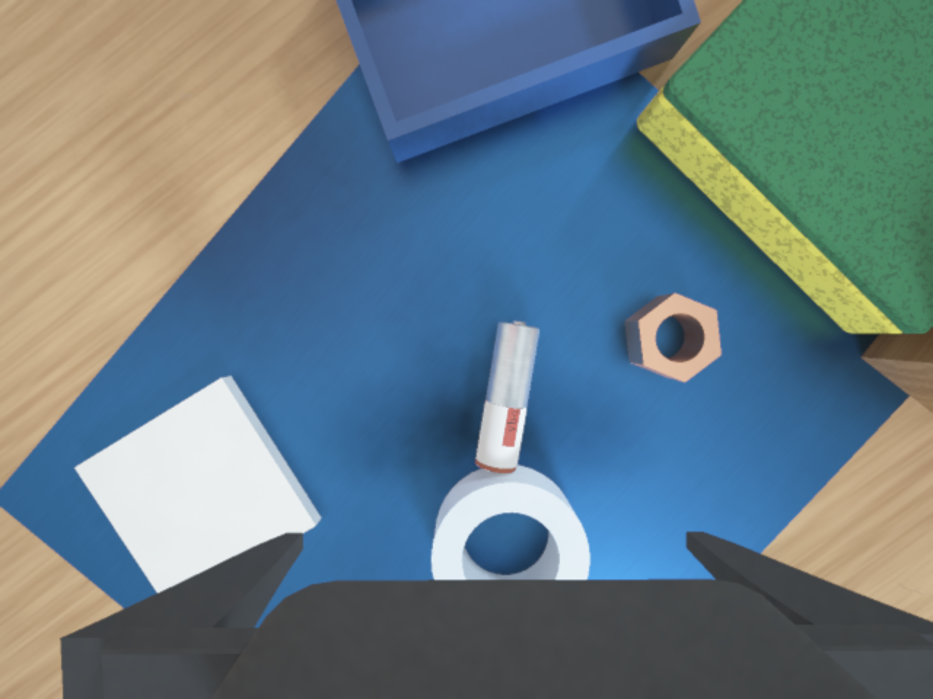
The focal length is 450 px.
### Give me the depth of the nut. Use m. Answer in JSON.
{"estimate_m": 0.153}

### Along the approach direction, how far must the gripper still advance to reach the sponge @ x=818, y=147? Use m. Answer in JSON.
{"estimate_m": 0.008}

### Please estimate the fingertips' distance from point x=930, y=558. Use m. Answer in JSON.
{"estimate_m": 0.170}

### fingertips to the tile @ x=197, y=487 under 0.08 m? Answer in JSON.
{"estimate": false}

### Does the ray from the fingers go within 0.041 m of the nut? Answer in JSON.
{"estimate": false}

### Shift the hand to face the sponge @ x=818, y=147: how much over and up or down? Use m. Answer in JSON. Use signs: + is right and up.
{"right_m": 0.094, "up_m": 0.113}

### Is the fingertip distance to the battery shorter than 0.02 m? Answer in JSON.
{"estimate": false}

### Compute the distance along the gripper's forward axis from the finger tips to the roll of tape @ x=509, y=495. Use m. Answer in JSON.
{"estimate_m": 0.017}

